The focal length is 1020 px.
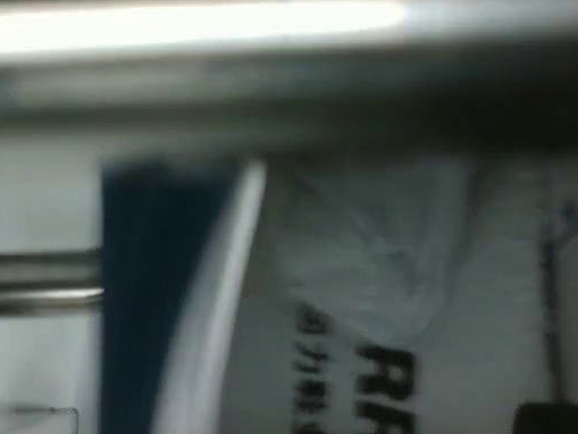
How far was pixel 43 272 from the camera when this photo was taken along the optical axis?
0.521 feet

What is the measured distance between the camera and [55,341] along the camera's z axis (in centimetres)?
22.8

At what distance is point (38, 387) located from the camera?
228 mm

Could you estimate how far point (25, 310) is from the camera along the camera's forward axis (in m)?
0.16

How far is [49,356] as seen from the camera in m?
0.23
